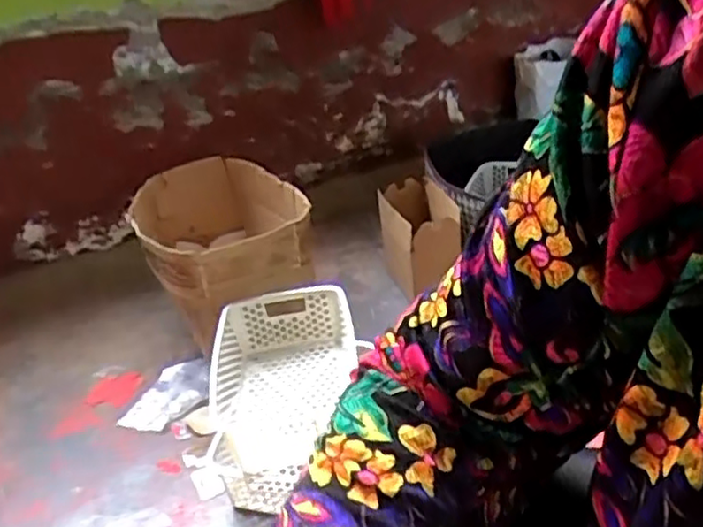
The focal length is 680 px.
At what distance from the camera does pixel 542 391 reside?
29.0 centimetres

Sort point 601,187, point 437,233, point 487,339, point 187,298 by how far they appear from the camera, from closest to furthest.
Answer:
point 601,187, point 487,339, point 187,298, point 437,233

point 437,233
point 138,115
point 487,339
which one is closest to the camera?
point 487,339

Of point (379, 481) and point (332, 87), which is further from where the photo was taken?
point (332, 87)

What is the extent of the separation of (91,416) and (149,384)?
4.81 inches

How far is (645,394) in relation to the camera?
240 mm

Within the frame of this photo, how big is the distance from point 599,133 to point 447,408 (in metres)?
0.153

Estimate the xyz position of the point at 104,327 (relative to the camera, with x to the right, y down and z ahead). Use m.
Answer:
(-0.516, 0.134, 1.425)

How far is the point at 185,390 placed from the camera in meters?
1.234

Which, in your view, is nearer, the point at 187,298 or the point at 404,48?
the point at 187,298

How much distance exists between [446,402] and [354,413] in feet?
0.157

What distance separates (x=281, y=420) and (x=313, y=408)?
0.052 m

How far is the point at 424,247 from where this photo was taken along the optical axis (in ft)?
4.314

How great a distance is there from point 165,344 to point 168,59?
0.807 m

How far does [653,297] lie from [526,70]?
5.921 feet

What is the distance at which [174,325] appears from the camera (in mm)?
1397

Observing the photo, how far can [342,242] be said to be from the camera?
5.692 feet

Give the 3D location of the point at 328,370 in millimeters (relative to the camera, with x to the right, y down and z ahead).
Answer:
(-37, 169, 1085)

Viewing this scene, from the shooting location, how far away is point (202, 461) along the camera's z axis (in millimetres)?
1067

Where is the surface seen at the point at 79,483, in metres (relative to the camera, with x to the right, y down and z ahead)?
(-0.421, 0.340, 1.055)

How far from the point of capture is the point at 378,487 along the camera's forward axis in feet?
1.008

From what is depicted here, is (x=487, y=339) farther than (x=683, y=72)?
Yes

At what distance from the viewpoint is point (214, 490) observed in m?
1.017
